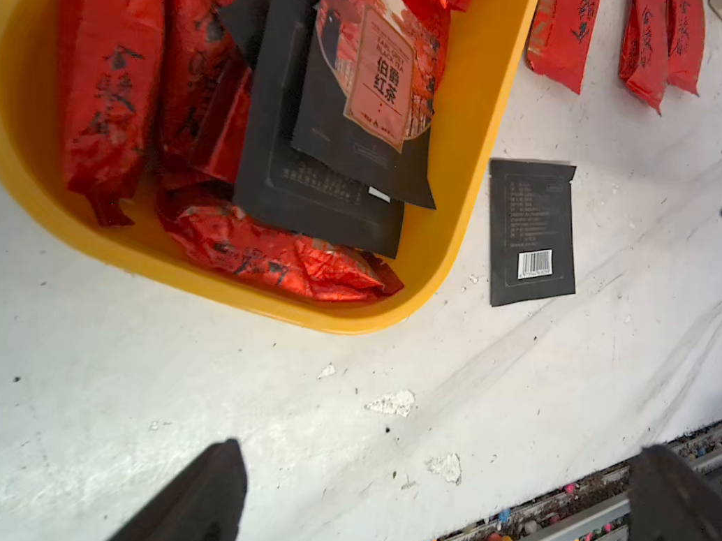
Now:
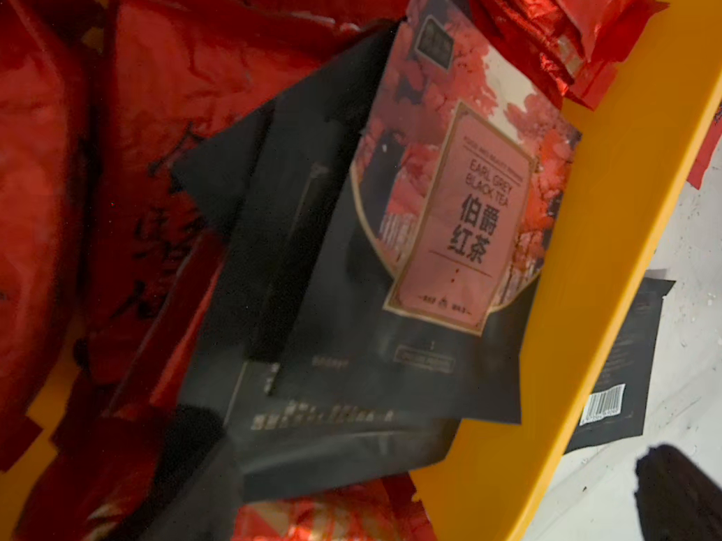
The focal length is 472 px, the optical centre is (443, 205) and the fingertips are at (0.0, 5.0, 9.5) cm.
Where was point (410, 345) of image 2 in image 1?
[361, 144]
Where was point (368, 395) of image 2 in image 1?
[343, 167]
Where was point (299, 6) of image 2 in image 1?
out of view
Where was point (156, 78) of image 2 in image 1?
out of view
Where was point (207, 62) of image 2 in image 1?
out of view
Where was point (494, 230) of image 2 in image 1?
[398, 84]
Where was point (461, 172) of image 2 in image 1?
[373, 42]
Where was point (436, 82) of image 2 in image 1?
out of view
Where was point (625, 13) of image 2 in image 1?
out of view
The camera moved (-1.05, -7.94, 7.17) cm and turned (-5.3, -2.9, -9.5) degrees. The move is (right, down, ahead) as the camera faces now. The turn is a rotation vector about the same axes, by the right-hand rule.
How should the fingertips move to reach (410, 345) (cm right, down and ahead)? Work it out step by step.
Match in image 1: (361, 144)
Lens distortion: small
With the camera's turn undone = (361, 144) rotated by (5.3, 2.9, 9.5) degrees = (399, 89)
Disparity in y = 89 - 345 = -256 px
Pixels from centre = 89 - 205 = -116 px
Depth = (focal length * move down - pixels from centre * move ahead) / disparity = (472 * (-7.94) - (-116) * 7.17) / (-256) = (-3747.68 - (-831.72)) / (-256) = -2915.96 / (-256) = 11.4 cm
Right of the camera ~ -0.8 cm
Down from the camera ~ 3.2 cm
Offset = (right, down, depth) - fingertips = (-0.8, 3.2, 11.4) - (0.0, 5.0, 9.5) = (-0.8, -1.8, 1.9) cm
If I closed now, would that point be between the fingertips? no
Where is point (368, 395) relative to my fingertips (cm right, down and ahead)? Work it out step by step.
Match in image 1: (343, 167)
Lens distortion: small
With the camera's turn undone = (343, 167) rotated by (5.3, 2.9, 9.5) degrees = (378, 109)
Disparity in y = 109 - 395 = -286 px
Pixels from centre = 109 - 205 = -96 px
Depth = (focal length * move down - pixels from centre * move ahead) / disparity = (472 * (-7.94) - (-96) * 7.17) / (-286) = (-3747.68 - (-688.32)) / (-286) = -3059.36 / (-286) = 10.7 cm
Right of the camera ~ -1.7 cm
Down from the camera ~ 4.0 cm
Offset = (right, down, depth) - fingertips = (-1.7, 4.0, 10.7) - (0.0, 5.0, 9.5) = (-1.7, -1.0, 1.2) cm
If I closed now, would that point be between the fingertips? no
